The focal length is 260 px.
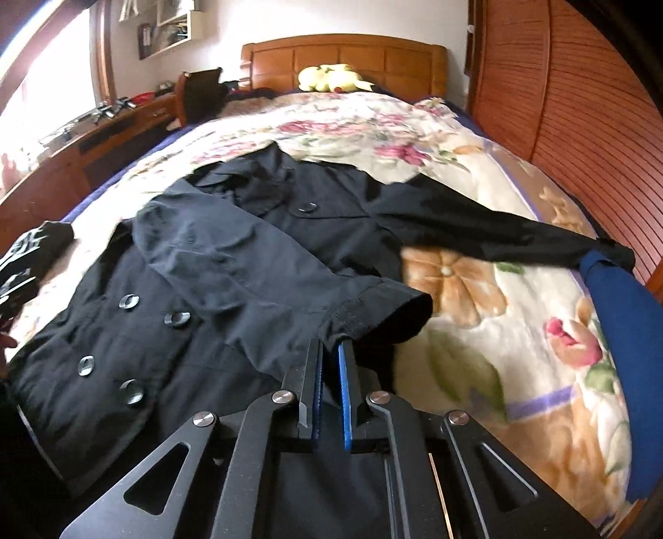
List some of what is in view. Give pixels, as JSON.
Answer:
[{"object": "desk", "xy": [83, 137]}, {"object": "dark garment", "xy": [29, 257]}, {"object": "blue cloth", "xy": [622, 332]}]

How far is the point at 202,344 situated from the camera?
21.1 centimetres

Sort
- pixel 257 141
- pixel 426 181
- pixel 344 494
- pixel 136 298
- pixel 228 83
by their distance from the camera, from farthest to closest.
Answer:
pixel 228 83 → pixel 257 141 → pixel 426 181 → pixel 136 298 → pixel 344 494

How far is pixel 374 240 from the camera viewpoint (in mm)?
312

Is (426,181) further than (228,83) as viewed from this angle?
No

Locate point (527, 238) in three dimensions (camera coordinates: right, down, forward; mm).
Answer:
(294, -66, 305)

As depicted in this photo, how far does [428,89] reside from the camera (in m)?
1.283

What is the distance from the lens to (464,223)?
0.325m

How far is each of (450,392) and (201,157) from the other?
0.777 m

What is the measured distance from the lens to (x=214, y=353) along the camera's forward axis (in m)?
0.205

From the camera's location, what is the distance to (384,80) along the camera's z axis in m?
1.292

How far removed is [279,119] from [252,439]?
1153 millimetres

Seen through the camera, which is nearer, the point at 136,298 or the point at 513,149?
the point at 136,298

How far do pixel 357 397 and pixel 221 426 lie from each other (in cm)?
4.4

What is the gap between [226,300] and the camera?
0.241m

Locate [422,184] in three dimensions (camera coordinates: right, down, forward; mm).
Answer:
(146, -155, 376)

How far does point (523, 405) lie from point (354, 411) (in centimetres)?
21.0

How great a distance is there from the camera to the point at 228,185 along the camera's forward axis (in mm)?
408
